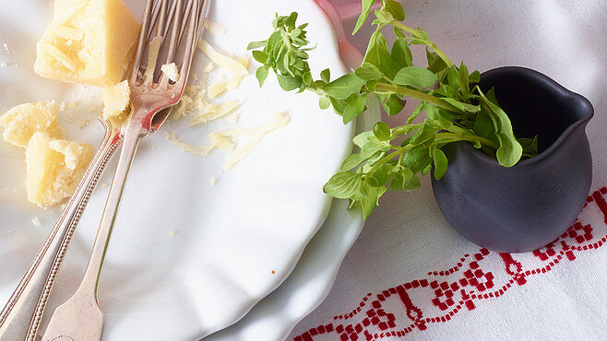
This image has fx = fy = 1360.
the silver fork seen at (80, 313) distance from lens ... 0.543 metres
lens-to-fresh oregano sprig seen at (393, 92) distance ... 0.534 metres
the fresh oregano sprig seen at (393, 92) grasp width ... 0.073 metres
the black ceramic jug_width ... 0.059 metres
